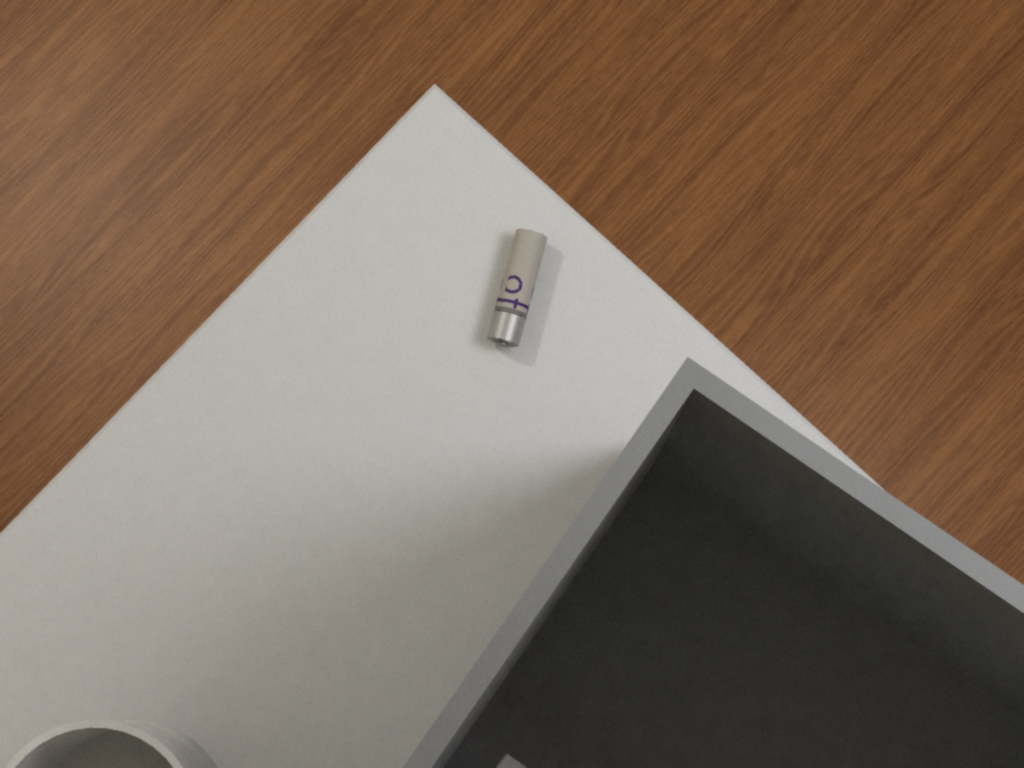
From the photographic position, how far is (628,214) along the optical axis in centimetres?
161.1

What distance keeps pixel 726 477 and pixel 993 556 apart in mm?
769

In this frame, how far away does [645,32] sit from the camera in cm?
163.3

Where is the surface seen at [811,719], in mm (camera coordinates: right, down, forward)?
(127, 142, 929)

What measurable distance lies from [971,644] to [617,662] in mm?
161

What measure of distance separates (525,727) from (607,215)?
73.7 cm

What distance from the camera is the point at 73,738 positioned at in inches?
35.02

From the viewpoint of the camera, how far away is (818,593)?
3.075 ft

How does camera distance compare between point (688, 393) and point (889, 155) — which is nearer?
point (688, 393)

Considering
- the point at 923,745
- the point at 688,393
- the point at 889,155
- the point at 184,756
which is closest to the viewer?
the point at 688,393

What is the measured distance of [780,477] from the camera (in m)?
0.779

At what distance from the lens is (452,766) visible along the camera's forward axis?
926mm

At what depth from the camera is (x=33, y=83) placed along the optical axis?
1627 millimetres

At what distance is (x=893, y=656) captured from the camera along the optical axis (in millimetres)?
933

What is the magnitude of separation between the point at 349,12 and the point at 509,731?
0.833 metres

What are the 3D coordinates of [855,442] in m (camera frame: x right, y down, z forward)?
(0.249, 0.042, 1.585)

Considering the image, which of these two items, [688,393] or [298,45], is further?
[298,45]
